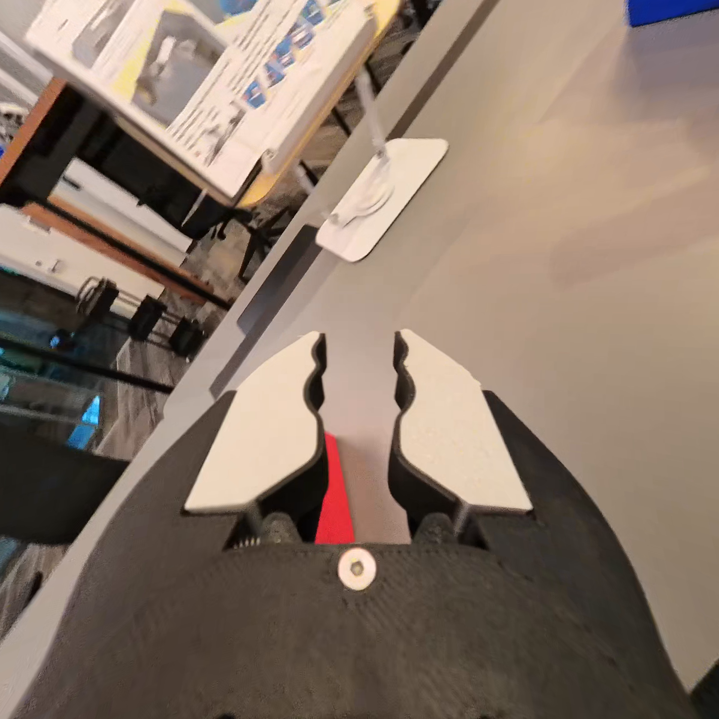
Operator: What is the distance between the printed white board seen at <217, 77> and the spot at <342, 101>, measured point to point? Round it. Don't use digits.
Robot: two hundred ninety-eight centimetres
Operator: How much distance separates the camera from the printed white board seen at <217, 77>? Round it. Don't use digits.
Robot: thirty-six centimetres
Operator: I need to know which is nearer the camera, the spot at <468, 119> or the spot at <211, 443>.
Robot: the spot at <211, 443>
